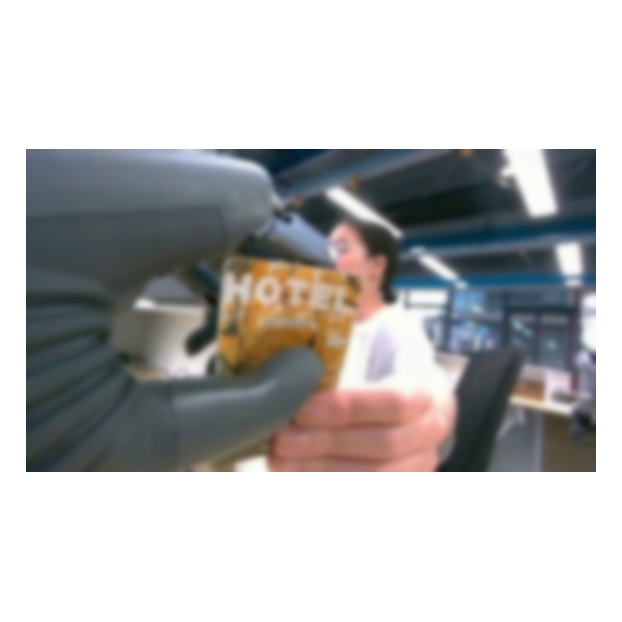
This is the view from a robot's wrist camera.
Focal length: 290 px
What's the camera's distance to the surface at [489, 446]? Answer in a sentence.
The surface at [489, 446] is at a depth of 56.9 cm.
